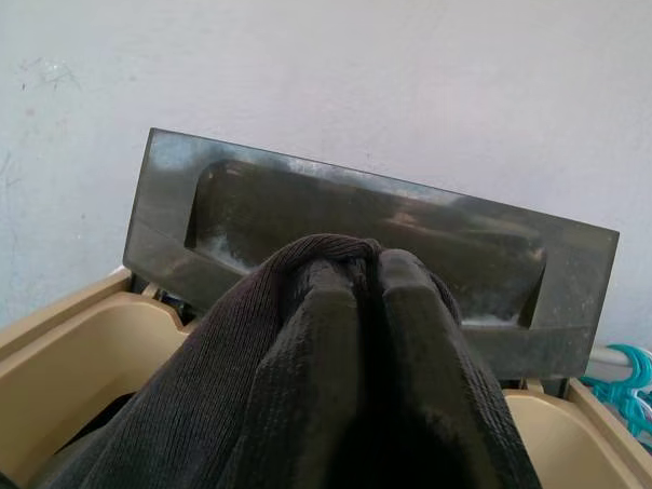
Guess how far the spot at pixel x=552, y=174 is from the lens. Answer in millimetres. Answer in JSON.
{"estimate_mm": 452}

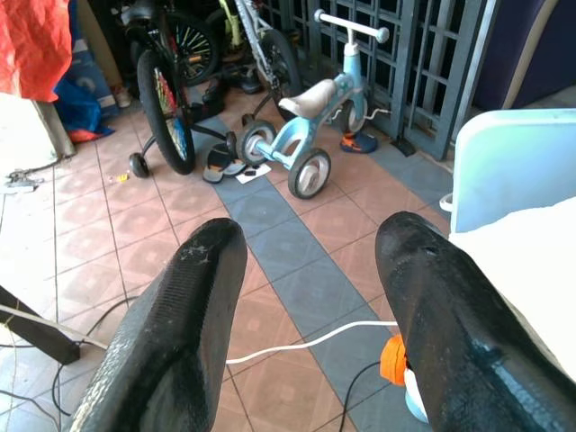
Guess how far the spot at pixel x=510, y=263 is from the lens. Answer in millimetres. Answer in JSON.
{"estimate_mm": 265}

